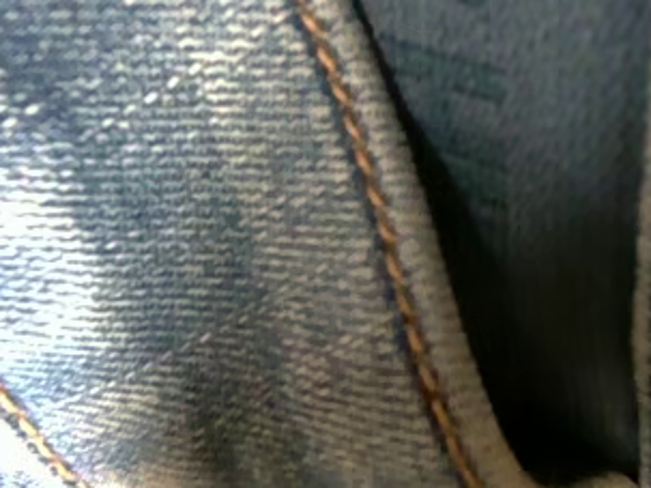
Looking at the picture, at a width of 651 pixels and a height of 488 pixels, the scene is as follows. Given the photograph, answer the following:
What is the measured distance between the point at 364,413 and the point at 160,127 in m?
0.033

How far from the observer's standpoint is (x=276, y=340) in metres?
0.069

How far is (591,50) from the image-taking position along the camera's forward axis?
0.174 feet

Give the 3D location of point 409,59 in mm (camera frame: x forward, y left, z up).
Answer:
(59, -7, 16)

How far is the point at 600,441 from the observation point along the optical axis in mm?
76

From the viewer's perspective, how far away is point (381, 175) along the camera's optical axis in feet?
0.202

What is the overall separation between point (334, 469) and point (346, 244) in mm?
25

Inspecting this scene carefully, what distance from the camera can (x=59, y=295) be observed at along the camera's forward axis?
7.1cm

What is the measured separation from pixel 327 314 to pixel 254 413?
1.5 centimetres

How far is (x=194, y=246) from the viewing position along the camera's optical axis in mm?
67

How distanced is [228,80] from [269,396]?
3.2 centimetres

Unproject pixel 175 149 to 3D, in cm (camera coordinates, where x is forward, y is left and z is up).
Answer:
(6.3, 1.3, 0.8)

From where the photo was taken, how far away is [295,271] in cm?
6.6

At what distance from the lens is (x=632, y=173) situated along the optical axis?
0.057 m

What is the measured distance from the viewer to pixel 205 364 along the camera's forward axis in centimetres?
7.3

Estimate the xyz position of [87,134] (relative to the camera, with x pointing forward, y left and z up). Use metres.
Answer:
(0.063, 0.020, 0.010)
